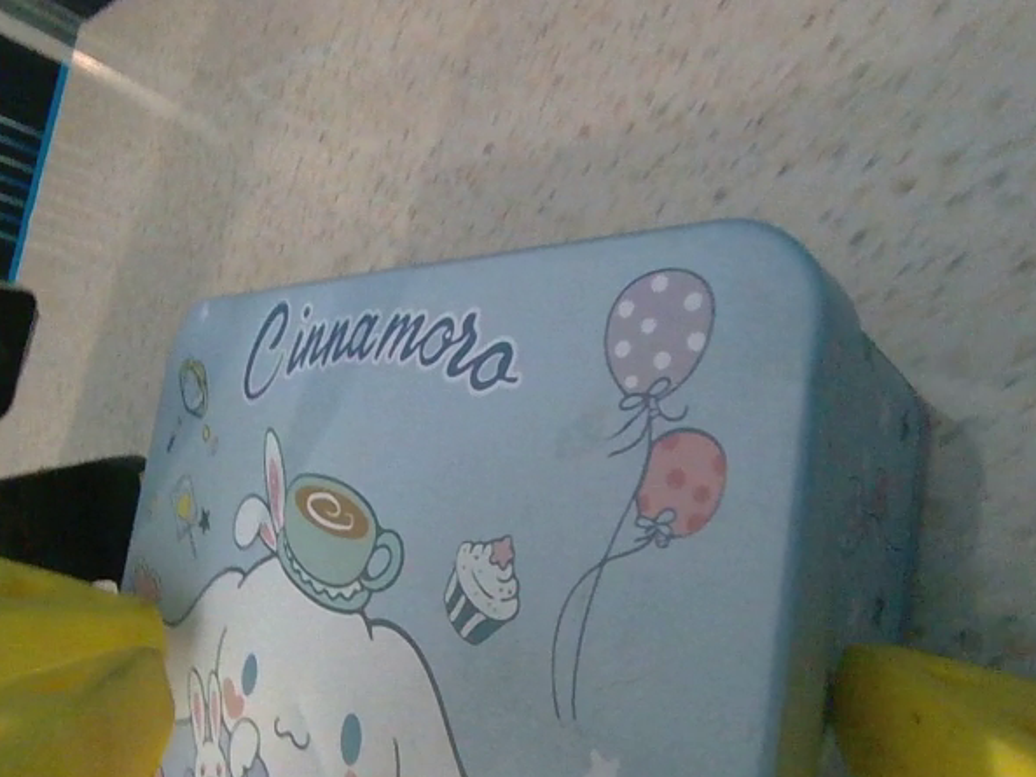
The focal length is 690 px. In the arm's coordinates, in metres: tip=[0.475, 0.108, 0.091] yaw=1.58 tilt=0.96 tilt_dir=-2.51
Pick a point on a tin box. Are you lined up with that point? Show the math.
Tin box: pixel (502, 524)
Going straight down, the gripper lands at: (499, 679)
Offset right in the picture ≈ 0.001 m
Offset up in the picture ≈ 0.021 m
Picture right, in the arm's axes = (cos(yaw), sin(yaw)) = (cos(1.58), sin(1.58)) = (-0.009, 1.000)
Picture up, in the arm's axes = (-sin(yaw), cos(yaw)) = (-1.000, -0.009)
Move = offset right · picture right + offset up · picture up = 0.001 · (-0.009, 1.000) + 0.021 · (-1.000, -0.009) = (-0.021, 0.001) m
New position = tip + move = (0.475, 0.108) + (-0.021, 0.001) = (0.454, 0.109) m
Length of the move = √((-0.021)² + 0.001²) = 0.021 m
Lined up (within 0.02 m)? 0.021 ≥ 0.02, so no
